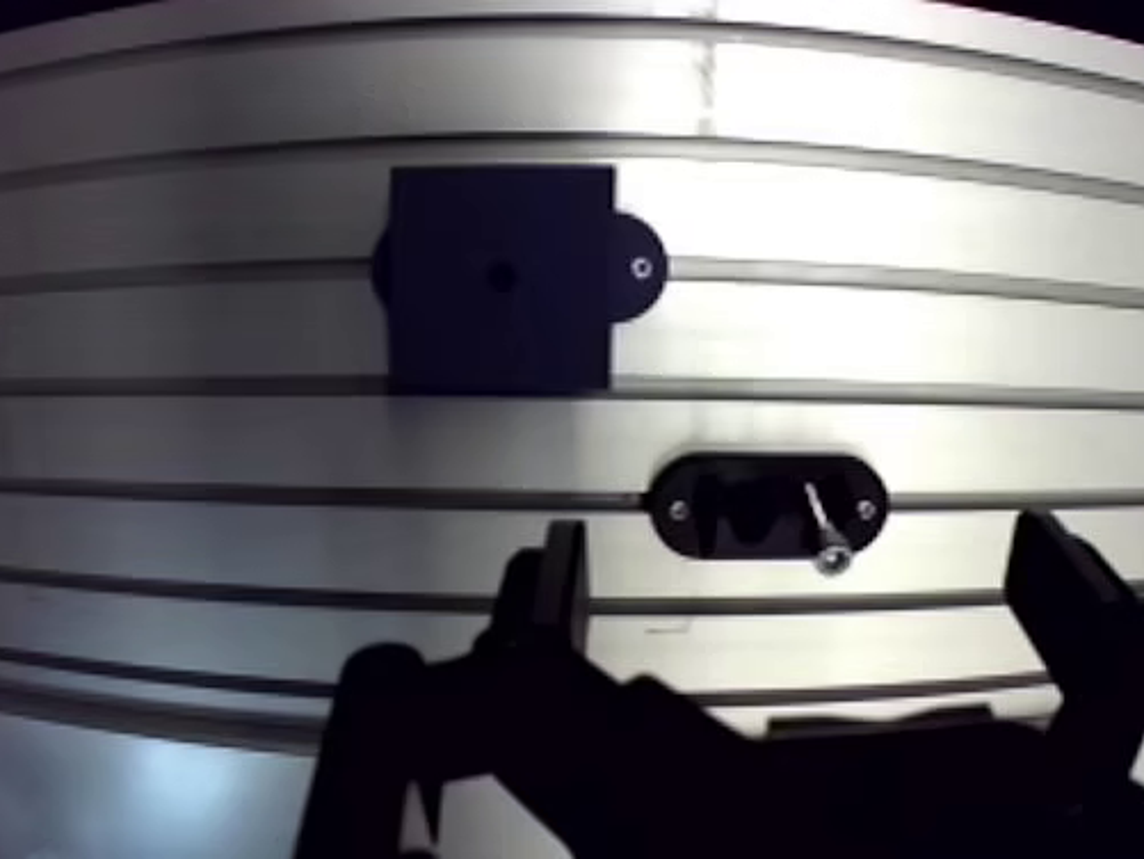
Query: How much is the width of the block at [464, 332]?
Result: 7.1 centimetres.
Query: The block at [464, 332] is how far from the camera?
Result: 28.4 centimetres.
